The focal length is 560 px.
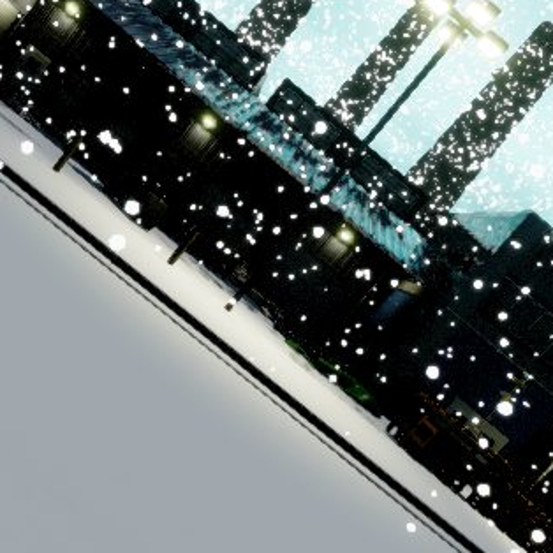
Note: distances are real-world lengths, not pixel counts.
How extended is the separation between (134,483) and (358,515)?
16.8ft

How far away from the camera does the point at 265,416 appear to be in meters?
9.46

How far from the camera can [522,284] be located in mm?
24953

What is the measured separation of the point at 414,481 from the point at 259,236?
62.7ft

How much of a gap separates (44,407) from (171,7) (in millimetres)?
32707

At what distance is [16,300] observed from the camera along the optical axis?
568 centimetres

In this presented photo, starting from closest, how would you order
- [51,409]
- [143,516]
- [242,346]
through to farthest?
[143,516] → [51,409] → [242,346]

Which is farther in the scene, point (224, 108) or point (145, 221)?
point (224, 108)

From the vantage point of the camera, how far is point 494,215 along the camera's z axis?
91.1 feet

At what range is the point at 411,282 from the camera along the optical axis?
100.0 ft

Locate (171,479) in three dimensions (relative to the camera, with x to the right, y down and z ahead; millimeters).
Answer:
(-944, 1796, 4842)

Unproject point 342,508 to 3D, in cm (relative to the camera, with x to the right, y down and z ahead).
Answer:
(88, 331, 818)

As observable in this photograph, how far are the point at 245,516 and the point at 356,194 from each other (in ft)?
82.3

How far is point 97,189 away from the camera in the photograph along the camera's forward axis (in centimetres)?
2037

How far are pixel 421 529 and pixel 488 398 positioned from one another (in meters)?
15.6

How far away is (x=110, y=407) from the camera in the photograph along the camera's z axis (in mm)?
5146

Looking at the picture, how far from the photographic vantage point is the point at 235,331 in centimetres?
1332

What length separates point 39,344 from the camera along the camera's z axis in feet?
17.0

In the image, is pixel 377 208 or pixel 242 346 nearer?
pixel 242 346

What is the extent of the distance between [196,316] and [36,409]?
6.97 m

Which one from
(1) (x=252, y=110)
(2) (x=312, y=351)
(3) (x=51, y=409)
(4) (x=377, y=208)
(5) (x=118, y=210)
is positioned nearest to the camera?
(3) (x=51, y=409)

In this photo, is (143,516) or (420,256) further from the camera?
(420,256)

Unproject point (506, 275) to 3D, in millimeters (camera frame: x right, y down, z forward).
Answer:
(9176, 3, 24845)
